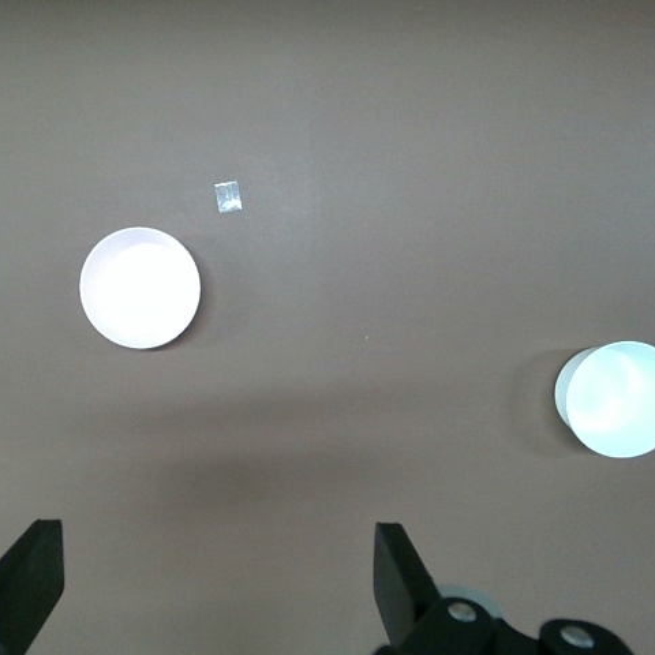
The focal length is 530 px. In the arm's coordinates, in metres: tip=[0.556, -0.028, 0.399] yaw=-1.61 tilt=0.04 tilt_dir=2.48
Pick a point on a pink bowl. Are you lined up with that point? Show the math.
Pink bowl: pixel (141, 287)
Where the gripper would land: (253, 346)
Offset right in the picture: about -0.117 m
Offset up in the picture: about 0.065 m
Picture right, in the arm's axes = (cos(yaw), sin(yaw)) = (cos(-1.61), sin(-1.61)) = (-0.039, -0.999)
Picture up, in the arm's axes = (-sin(yaw), cos(yaw)) = (0.999, -0.039)
Move = offset right * picture right + offset up * picture up = -0.117 * (-0.039, -0.999) + 0.065 * (0.999, -0.039) = (0.069, 0.114) m
Goal = tip + move = (0.556, -0.028) + (0.069, 0.114) = (0.625, 0.086) m
Distance to move = sqrt(0.069^2 + 0.114^2) = 0.133 m
Lined up (within 0.02 m)? 0.133 >= 0.02, so no
